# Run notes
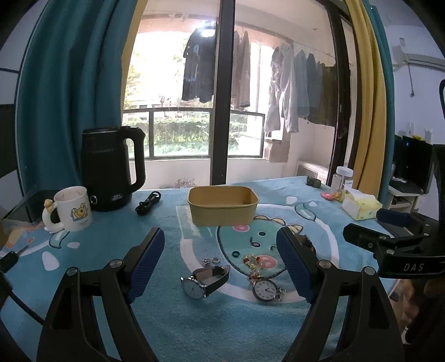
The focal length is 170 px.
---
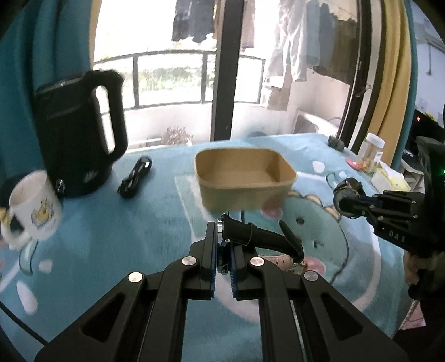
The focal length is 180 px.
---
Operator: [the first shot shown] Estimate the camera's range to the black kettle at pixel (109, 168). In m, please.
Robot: 0.366
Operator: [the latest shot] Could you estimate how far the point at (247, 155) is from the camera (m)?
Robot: 0.334
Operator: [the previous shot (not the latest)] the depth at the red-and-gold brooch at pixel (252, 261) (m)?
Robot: 0.271
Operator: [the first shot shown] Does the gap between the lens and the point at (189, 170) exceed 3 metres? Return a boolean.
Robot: false
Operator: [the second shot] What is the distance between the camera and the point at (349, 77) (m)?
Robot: 0.669
